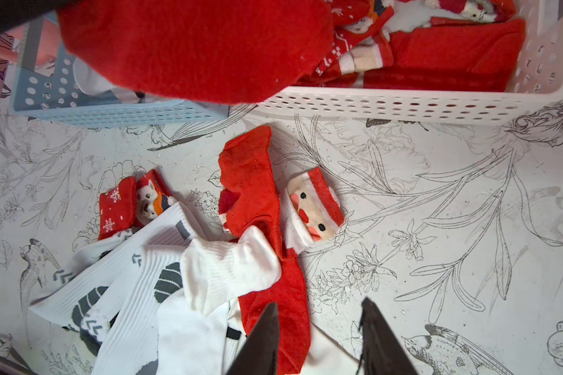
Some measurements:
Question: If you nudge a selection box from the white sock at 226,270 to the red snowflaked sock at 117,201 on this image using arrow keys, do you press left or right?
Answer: left

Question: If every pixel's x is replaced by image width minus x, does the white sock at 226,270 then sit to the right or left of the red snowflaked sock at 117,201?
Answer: left

